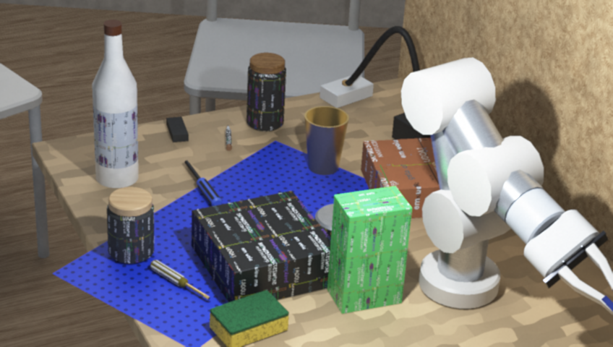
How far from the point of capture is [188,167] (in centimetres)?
230.6

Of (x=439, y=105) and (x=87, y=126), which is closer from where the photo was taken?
(x=439, y=105)

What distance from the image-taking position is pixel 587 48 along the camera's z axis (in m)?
2.090

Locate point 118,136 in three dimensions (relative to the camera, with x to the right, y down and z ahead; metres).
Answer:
(-0.325, -0.063, 2.202)

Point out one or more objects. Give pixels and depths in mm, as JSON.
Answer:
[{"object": "jar", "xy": [130, 225], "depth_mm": 2013}, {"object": "screwdriver", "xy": [174, 277], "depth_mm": 2010}]

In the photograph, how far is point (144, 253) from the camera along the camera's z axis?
2052mm

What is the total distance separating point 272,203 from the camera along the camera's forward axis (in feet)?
6.897

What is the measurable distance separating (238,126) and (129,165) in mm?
299

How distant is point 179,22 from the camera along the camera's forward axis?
448.4 cm

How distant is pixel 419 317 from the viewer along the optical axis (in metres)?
1.976

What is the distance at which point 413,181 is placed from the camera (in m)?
2.207

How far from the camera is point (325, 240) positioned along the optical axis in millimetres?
2017

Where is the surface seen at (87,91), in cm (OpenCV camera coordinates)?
(-68.7, -25.8, 400.1)

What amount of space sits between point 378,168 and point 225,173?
0.284 meters

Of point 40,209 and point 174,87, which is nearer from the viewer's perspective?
point 40,209

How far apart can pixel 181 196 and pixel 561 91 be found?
0.683m

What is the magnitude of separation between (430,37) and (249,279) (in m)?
0.809

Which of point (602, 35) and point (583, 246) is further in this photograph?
point (602, 35)
